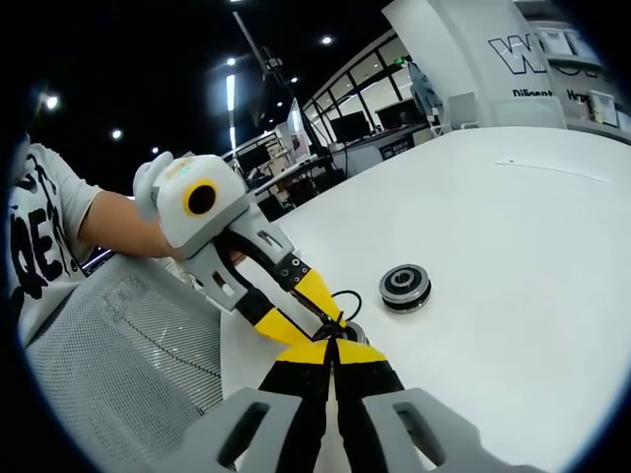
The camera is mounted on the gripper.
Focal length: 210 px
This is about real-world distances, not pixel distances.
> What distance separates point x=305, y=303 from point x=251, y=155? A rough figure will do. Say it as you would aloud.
Three thousand five hundred thirty-five millimetres.
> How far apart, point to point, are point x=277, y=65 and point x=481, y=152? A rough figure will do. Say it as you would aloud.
Eight hundred fifty-seven millimetres.
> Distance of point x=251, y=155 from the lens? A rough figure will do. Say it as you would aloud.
Three thousand one hundred twenty-four millimetres.
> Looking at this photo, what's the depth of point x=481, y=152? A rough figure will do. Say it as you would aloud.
Four hundred millimetres.
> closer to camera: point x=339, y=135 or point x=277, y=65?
Point x=277, y=65.
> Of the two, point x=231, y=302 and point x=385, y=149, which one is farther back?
Point x=385, y=149.
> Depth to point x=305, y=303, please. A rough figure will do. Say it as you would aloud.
One hundred fifty-six millimetres.
